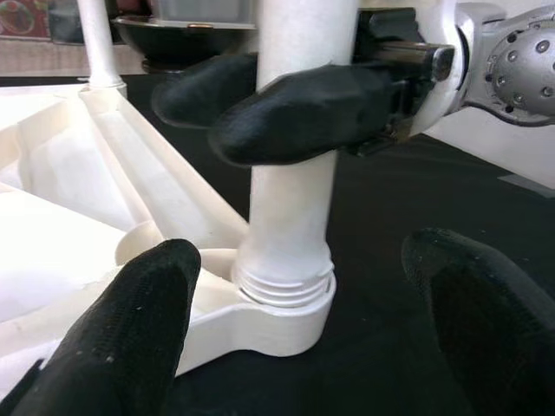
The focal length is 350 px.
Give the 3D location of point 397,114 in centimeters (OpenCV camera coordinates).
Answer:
(4.9, -3.9, 14.9)

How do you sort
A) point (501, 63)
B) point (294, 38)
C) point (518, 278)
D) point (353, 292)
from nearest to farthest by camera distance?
point (518, 278), point (294, 38), point (501, 63), point (353, 292)

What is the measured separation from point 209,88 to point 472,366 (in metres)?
0.134

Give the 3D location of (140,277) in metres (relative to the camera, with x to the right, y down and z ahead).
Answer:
(-0.029, 0.014, 0.073)

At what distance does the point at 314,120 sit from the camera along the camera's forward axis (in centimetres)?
11.0

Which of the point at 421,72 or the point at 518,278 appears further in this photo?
the point at 421,72

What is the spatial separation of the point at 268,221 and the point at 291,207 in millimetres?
15

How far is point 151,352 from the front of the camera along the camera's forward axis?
0.066m

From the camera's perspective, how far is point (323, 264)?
0.651ft

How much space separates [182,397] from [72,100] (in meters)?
0.422

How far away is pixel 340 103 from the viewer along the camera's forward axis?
0.121 m

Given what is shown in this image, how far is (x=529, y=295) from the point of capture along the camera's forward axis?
0.208ft

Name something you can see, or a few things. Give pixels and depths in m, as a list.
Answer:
- threaded collar (282, 282): 0.189 m

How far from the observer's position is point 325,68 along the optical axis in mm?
122

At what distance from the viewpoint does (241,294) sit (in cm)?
19.5

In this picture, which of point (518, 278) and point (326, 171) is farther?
point (326, 171)

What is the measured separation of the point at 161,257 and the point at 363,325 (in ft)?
0.557

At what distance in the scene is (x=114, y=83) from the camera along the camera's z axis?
509 mm
